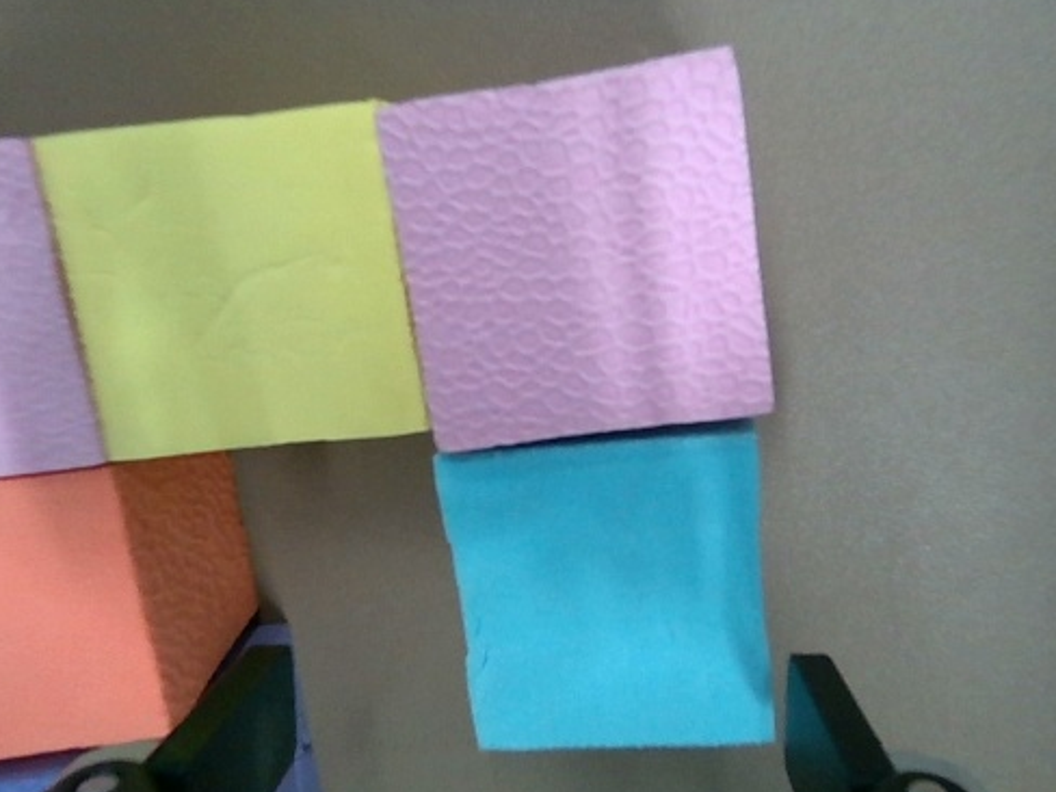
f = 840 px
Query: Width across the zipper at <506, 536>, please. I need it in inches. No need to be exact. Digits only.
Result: no zipper in this image
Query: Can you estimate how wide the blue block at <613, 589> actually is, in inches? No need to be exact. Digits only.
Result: 2
